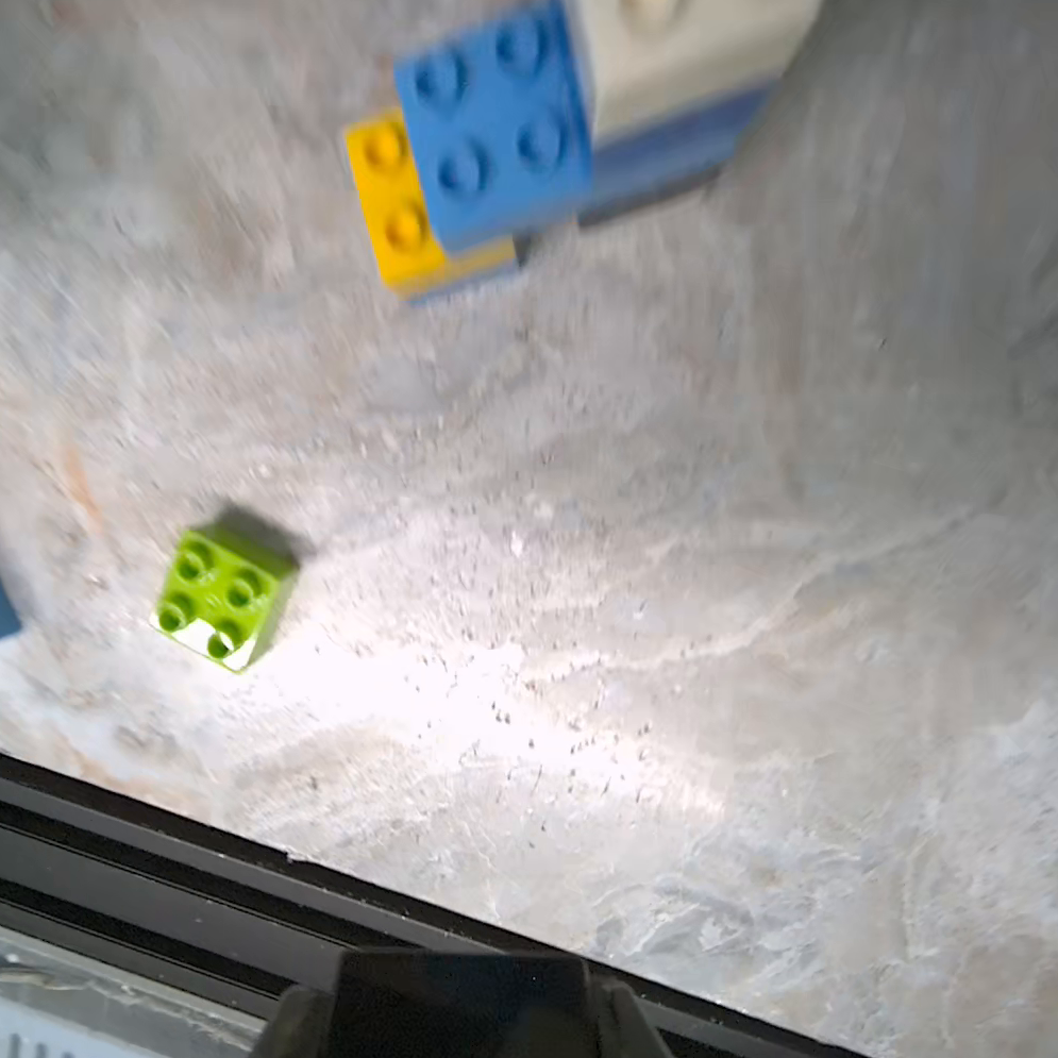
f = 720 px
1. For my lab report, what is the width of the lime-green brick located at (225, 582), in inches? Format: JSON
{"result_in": 1.3}
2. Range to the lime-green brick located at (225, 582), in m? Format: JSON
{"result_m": 0.206}
